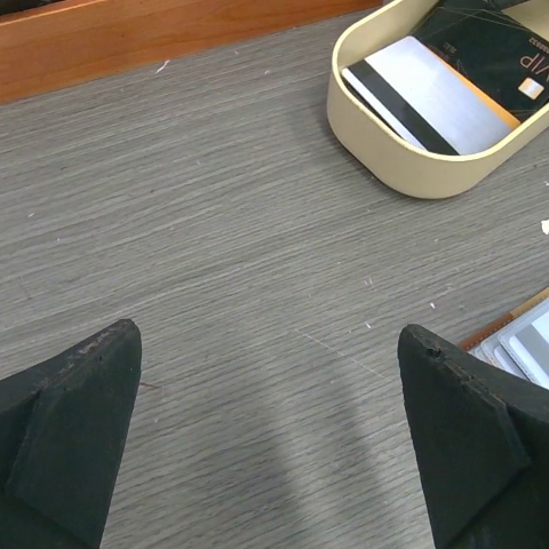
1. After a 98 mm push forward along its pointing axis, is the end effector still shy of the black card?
yes
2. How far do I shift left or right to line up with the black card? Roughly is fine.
141 mm to the right
